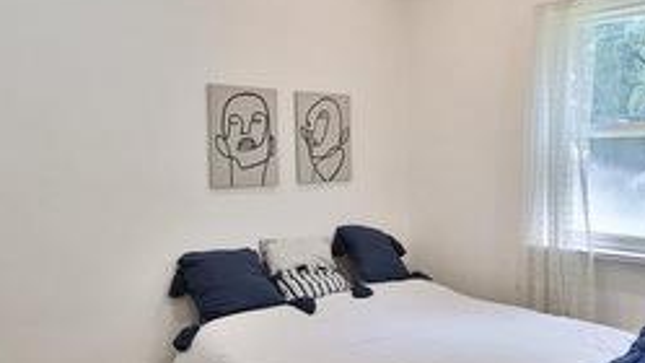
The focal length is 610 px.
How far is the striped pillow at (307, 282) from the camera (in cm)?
310.0
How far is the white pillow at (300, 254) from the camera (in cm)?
319.3
